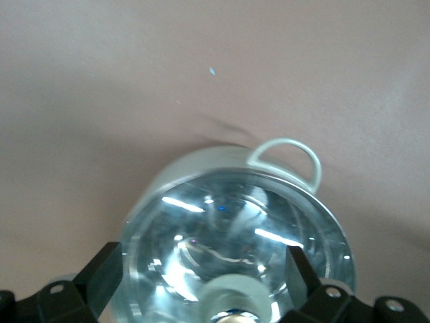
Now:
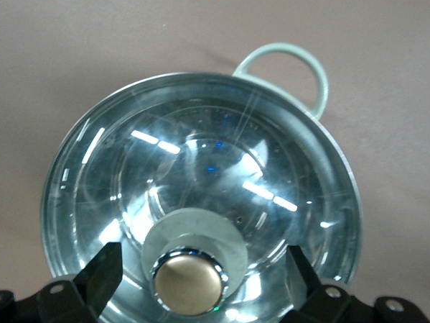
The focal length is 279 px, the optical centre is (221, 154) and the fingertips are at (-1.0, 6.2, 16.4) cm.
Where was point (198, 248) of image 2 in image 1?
[238, 310]
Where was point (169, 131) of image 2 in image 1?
[191, 196]
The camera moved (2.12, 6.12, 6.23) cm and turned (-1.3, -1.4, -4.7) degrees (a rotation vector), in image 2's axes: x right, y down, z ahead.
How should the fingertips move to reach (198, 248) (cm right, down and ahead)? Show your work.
Match in image 1: (238, 310)
Lens distortion: small
Without the rotation = (238, 310) rotated by (1.3, 1.4, 4.7) degrees = (232, 303)
Parallax in y = 303 − 248 = 55 px
Pixels from centre = 303 − 154 = 149 px
Depth = (focal length × move down − pixels from centre × move ahead) ÷ parallax = (279 × 6.12 − 149 × 6.23) ÷ 55 = (1707.48 − 928.27) ÷ 55 = 779.21 ÷ 55 = 14.2 cm
Right of the camera = (x − centre x) × depth ÷ focal length = (198 − 221) × 14.2 ÷ 279 = -1.2 cm
Down from the camera = (y − centre y) × depth ÷ focal length = (248 − 154) × 14.2 ÷ 279 = 4.8 cm
Offset = (right, down, depth) − fingertips = (-1.2, 4.8, 14.2) − (-1.0, 6.2, 16.4) = (-0.2, -1.4, -2.2) cm
Would the fingertips close on that exact spot? maybe
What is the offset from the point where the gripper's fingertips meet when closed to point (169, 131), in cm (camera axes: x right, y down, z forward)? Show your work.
Match in image 1: (191, 196)
Lens distortion: small
Without the rotation = (191, 196) rotated by (1.3, 1.4, 4.7) degrees = (195, 187)
Parallax in y = 187 − 131 = 56 px
Pixels from centre = 187 − 154 = 33 px
Depth = (focal length × move down − pixels from centre × move ahead) ÷ parallax = (279 × 6.12 − 33 × 6.23) ÷ 56 = (1707.48 − 205.59) ÷ 56 = 1501.89 ÷ 56 = 26.8 cm
Right of the camera = (x − centre x) × depth ÷ focal length = (169 − 221) × 26.8 ÷ 279 = -5.0 cm
Down from the camera = (y − centre y) × depth ÷ focal length = (131 − 154) × 26.8 ÷ 279 = -2.2 cm
Offset = (right, down, depth) − fingertips = (-5.0, -2.2, 26.8) − (-1.0, 6.2, 16.4) = (-4.0, -8.4, 10.4) cm
Would the fingertips close on that exact spot? no
